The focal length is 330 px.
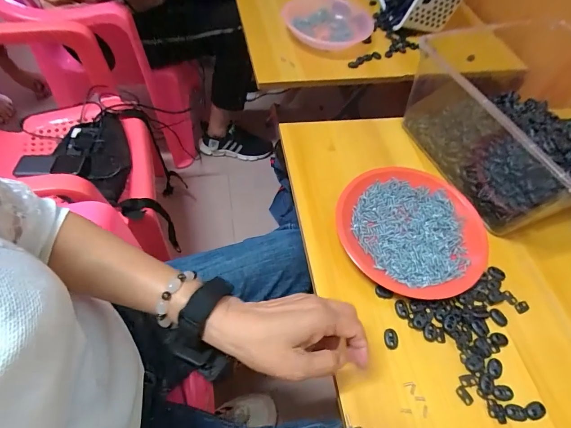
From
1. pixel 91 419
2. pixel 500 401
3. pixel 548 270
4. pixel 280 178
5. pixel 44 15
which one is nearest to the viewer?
pixel 91 419

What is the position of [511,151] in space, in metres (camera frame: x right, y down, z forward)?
(0.329, -0.091, 0.486)

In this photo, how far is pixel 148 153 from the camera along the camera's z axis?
858 millimetres

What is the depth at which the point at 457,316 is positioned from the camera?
39.8 cm

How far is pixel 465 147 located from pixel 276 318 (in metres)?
0.413

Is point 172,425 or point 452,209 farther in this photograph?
point 452,209

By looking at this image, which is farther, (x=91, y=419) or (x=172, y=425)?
(x=172, y=425)

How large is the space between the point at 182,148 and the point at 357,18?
604mm

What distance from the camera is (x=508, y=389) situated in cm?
35.9

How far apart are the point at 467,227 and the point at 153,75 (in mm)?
833

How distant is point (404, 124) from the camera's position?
574 millimetres

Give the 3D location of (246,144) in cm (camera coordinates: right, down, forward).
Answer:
(-13.3, -23.9, 114.0)

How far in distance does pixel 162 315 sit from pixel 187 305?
0.086 ft

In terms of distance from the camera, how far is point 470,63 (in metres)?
0.716

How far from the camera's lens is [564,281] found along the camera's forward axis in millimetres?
443

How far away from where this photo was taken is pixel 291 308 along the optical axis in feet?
0.967

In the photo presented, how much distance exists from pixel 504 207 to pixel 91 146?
0.750 meters

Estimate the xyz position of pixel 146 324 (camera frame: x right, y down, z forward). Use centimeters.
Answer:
(-18.2, 14.5, 43.8)

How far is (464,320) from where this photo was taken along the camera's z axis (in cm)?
39.7

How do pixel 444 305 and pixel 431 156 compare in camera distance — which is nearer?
pixel 444 305

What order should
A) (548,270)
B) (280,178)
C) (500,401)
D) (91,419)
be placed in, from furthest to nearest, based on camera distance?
(280,178), (548,270), (500,401), (91,419)

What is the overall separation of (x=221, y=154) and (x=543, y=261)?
94.1 cm

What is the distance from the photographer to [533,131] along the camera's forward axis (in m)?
0.509
